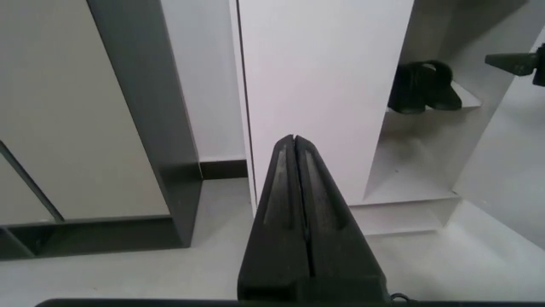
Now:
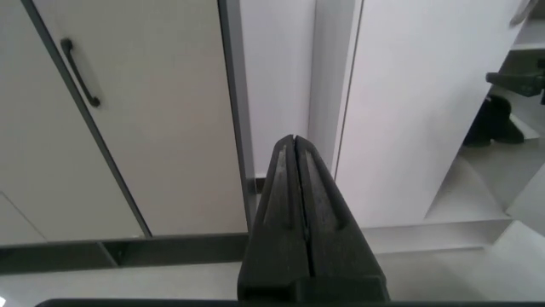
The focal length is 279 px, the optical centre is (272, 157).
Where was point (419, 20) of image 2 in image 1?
out of view
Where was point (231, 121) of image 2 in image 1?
[115, 81]
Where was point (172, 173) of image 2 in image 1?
[65, 145]
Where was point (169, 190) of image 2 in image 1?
[67, 166]
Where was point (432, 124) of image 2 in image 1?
[348, 84]
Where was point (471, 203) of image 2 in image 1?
[418, 181]
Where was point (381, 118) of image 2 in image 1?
[287, 75]
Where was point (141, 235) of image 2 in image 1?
[51, 219]
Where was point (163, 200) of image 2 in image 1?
[65, 178]
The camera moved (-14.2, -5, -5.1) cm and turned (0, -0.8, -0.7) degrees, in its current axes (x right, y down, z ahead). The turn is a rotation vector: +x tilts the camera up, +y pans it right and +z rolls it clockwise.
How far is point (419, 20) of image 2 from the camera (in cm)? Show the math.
Match in image 1: out of view, so can't triangulate
Depth by eye ≈ 34.6 cm
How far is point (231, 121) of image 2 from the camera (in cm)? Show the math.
Match in image 1: (115, 81)
Lens distortion: small
Corrected for the turn = (115, 81) rotated by (0, 0.8, 0.7) degrees = (121, 80)
Parallax in x = 121 - 231 = -110 px
Pixels from centre = 121 - 272 = -151 px
Depth = (focal length × move right - pixels from centre × move ahead) / parallax = (279 × (-14.2) - (-151) × (-5.1)) / (-110) = (-3961.8 - 770.1) / (-110) = -4731.9 / (-110) = 43.0 cm
